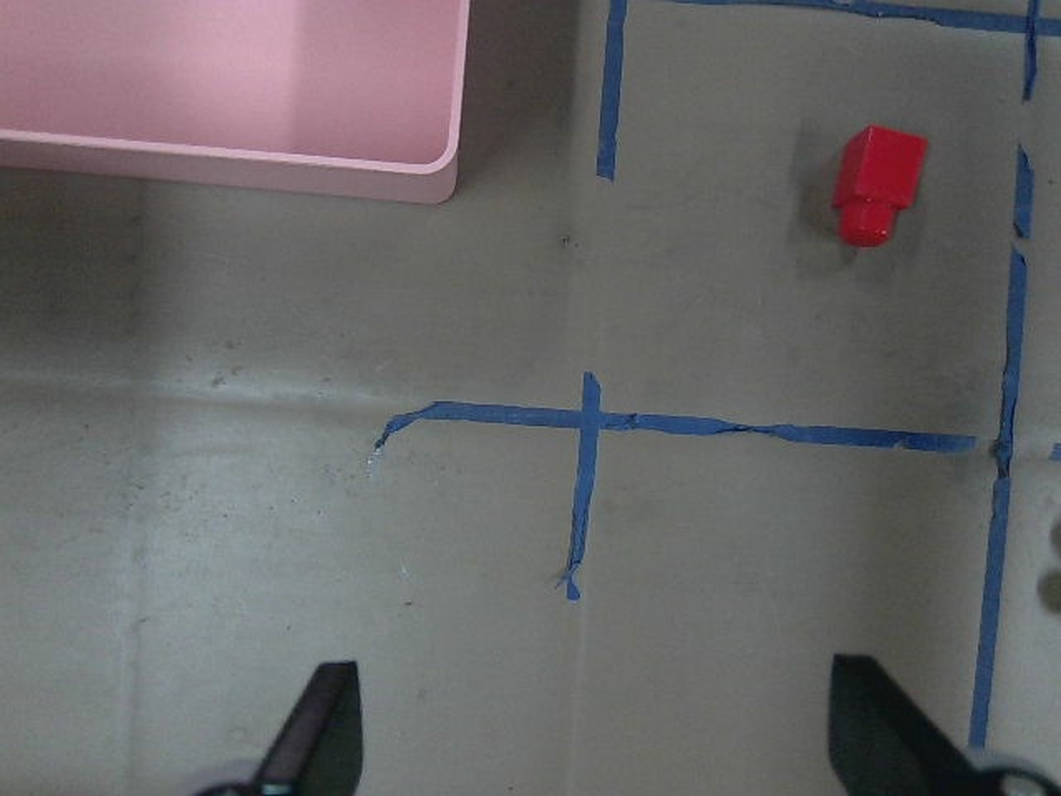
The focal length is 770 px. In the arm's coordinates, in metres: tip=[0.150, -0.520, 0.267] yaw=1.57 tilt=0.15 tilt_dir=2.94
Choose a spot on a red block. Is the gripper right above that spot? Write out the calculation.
Red block: pixel (882, 158)
Where the gripper would land: (543, 518)
Error right in the image ≈ 0.179 m
Error up in the image ≈ 0.185 m
Image right, in the arm's axes = (cos(yaw), sin(yaw)) = (cos(1.57), sin(1.57)) = (0.001, 1.000)
Image up, in the arm's axes = (-sin(yaw), cos(yaw)) = (-1.000, 0.001)
Move = error right × image right + error up × image up = 0.179 × (0.001, 1.000) + 0.185 × (-1.000, 0.001) = (-0.185, 0.179) m
Target = tip + move = (0.150, -0.520) + (-0.185, 0.179) = (-0.035, -0.341) m
Distance to move = √((-0.185)² + 0.179²) = 0.257 m
Lined up (within 0.02 m)? 0.257 ≥ 0.02, so no
